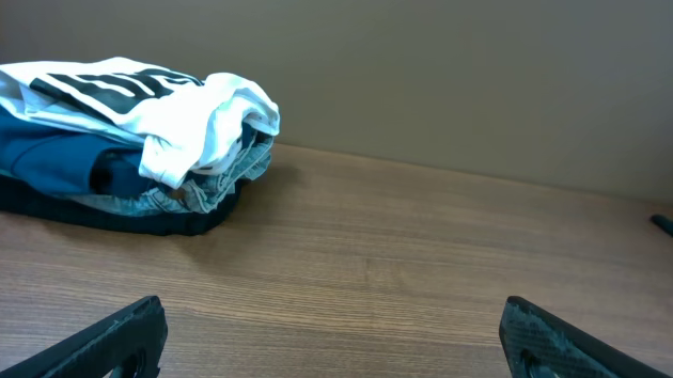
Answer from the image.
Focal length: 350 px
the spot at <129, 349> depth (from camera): 0.08m
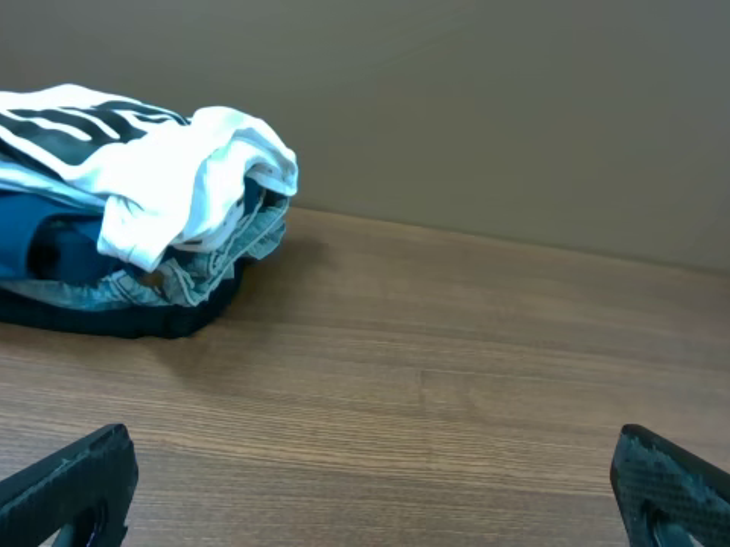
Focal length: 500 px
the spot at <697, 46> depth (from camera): 0.52m
